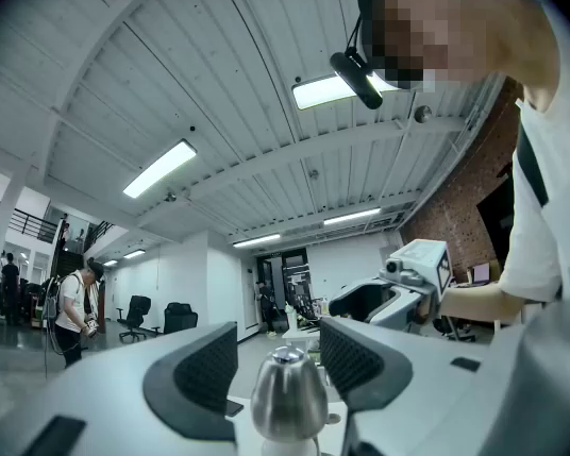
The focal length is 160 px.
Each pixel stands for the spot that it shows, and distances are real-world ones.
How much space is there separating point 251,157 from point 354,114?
1229 millimetres

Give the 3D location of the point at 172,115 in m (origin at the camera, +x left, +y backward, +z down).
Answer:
(0.976, -1.094, -1.027)

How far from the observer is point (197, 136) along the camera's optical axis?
4.522ft

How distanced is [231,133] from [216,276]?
8.405ft

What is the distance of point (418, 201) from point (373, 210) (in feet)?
4.580

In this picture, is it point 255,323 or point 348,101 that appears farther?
point 255,323

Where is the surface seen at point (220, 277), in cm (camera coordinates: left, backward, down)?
(131.2, -301.9, 101.1)

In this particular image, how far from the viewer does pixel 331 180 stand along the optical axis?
243.4 centimetres

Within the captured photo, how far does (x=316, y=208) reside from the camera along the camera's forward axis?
10.374ft

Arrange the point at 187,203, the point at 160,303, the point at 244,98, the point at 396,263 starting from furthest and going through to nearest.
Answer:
the point at 160,303 > the point at 187,203 > the point at 244,98 > the point at 396,263

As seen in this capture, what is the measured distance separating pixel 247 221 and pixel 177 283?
193.1cm

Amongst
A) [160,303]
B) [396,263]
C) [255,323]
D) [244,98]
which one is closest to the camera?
[396,263]

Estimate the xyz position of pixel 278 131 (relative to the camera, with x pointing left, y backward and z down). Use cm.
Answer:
(6.6, -155.5, -101.4)

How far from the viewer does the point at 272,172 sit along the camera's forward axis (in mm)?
2107

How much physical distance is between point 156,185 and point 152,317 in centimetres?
286.6

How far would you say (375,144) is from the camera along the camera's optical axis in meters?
1.819

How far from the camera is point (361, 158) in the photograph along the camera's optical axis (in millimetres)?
2061

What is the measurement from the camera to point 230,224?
10.458ft

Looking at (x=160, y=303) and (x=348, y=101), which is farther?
(x=160, y=303)

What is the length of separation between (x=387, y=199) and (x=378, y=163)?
1342 mm

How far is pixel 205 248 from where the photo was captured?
2903mm

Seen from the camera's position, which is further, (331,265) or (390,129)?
(331,265)

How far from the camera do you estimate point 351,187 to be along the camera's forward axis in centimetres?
267.2
